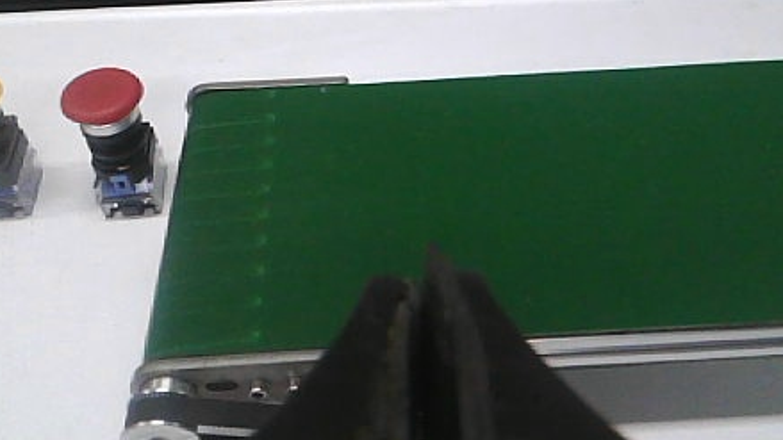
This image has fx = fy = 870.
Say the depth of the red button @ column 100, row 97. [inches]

16.6 in

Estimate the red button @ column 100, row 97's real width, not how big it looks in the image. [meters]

0.037 m

